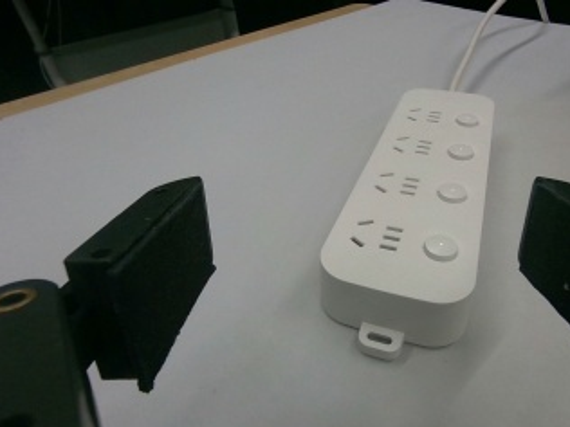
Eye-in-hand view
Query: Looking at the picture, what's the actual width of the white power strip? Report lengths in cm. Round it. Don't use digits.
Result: seven centimetres
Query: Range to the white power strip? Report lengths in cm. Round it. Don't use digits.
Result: eighteen centimetres
